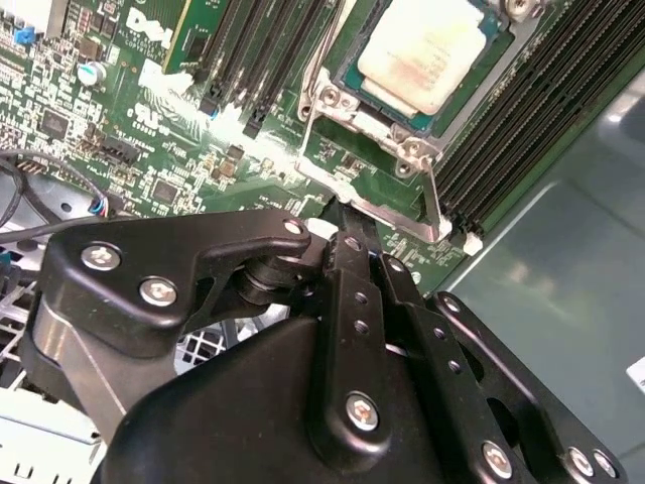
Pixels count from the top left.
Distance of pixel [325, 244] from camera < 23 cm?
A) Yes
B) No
A
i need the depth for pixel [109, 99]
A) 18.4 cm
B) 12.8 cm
A
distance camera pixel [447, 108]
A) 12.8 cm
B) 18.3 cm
B
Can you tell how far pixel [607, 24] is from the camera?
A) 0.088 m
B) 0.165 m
B
